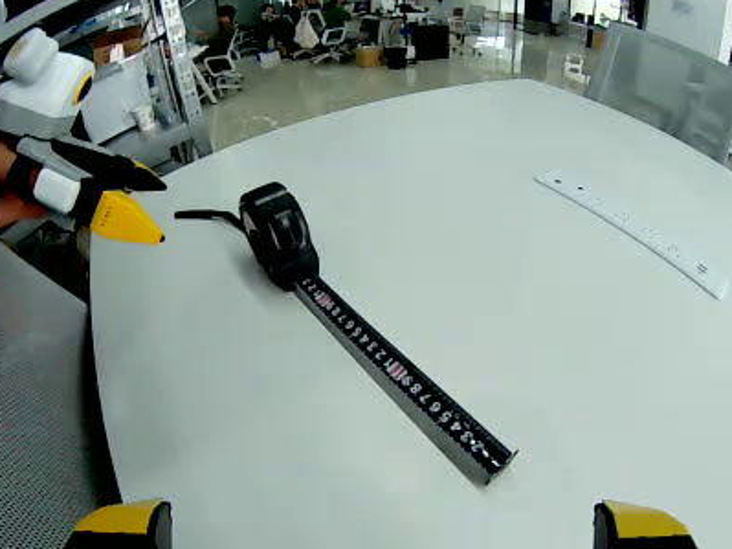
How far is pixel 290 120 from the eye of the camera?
10.293 feet

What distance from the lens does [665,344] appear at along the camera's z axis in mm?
276

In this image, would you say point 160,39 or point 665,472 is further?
point 160,39

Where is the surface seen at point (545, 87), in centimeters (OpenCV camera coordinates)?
(49.3, -54.1, 92.3)

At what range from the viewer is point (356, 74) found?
13.677 ft

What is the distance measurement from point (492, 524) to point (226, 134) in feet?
11.448

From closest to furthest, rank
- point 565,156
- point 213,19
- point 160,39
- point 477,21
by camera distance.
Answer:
point 565,156 → point 160,39 → point 213,19 → point 477,21

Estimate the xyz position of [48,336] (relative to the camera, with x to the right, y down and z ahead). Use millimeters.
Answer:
(-321, 50, 293)

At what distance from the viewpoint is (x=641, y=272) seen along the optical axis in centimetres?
34.8

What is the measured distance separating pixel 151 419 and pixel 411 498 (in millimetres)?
208

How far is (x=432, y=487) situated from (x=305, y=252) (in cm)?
22.0

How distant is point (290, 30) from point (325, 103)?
271.5 cm

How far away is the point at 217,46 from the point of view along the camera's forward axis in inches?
147.16

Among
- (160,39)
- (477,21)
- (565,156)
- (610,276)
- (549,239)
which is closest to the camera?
(610,276)

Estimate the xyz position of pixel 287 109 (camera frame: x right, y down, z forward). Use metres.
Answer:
(-0.737, -1.579, 3.414)

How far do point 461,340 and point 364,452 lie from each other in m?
0.119

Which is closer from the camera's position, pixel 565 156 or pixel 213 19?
pixel 565 156

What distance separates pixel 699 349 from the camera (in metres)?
0.267

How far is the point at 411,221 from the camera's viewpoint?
42.8 centimetres

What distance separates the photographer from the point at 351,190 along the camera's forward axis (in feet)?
1.616

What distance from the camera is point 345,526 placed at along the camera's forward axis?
198 mm

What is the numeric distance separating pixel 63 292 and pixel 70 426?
0.178 m

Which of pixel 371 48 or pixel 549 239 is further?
pixel 371 48
